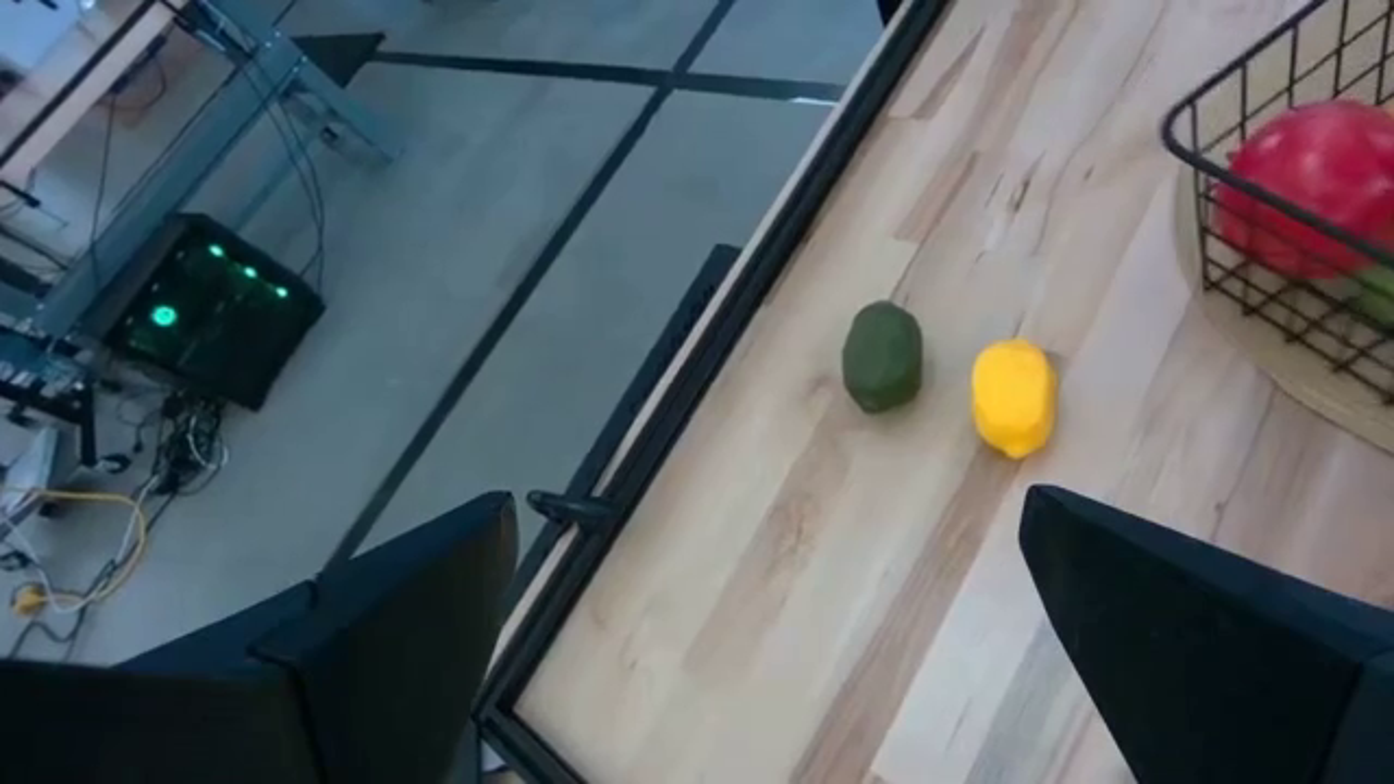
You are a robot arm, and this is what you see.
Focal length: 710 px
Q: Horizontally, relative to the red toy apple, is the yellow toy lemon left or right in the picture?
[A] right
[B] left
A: B
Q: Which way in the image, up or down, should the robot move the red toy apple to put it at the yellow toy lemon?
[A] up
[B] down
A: B
